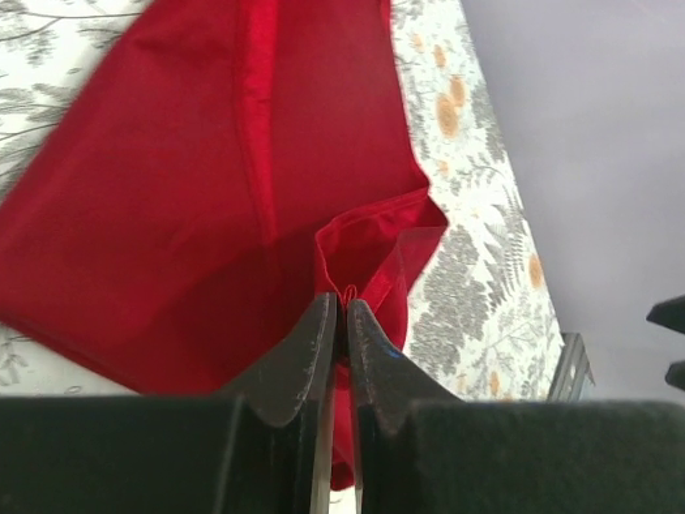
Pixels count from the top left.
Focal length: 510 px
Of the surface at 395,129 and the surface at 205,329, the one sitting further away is the surface at 395,129.
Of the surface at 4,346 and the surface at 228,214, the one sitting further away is the surface at 228,214.
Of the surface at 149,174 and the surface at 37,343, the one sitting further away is the surface at 149,174.
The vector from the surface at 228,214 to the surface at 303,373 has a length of 17.3 centimetres.
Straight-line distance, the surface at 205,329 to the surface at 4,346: 8.1 centimetres.
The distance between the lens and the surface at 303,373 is 9.1 centimetres.
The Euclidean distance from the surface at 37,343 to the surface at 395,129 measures 28.0 centimetres.
